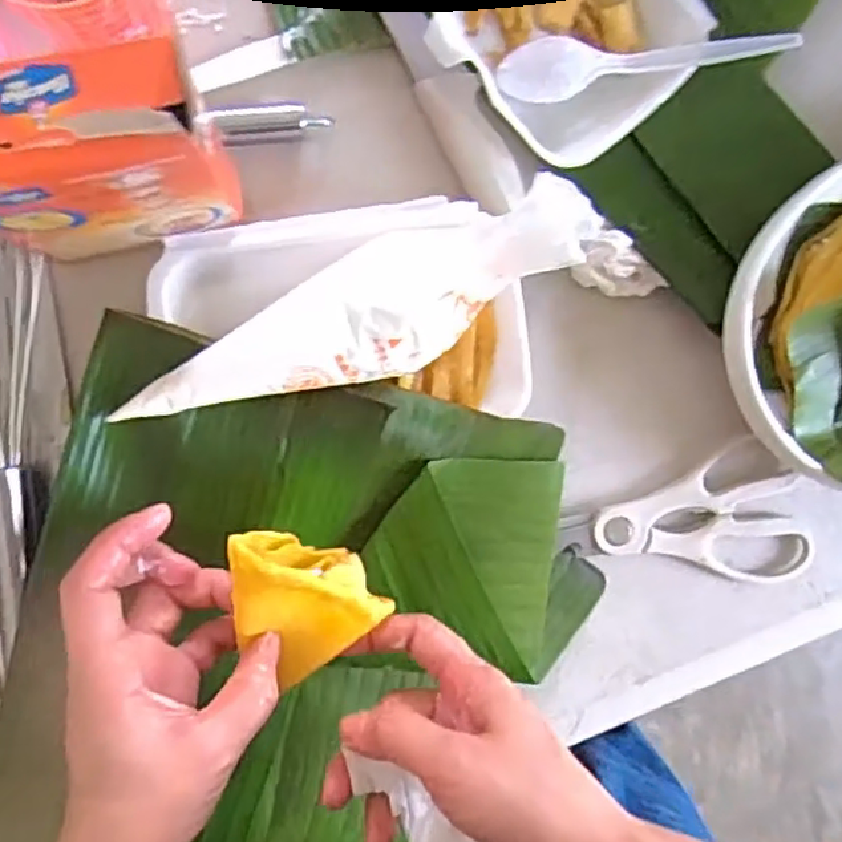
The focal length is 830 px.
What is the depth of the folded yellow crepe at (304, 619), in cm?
37.0
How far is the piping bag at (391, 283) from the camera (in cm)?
39.2
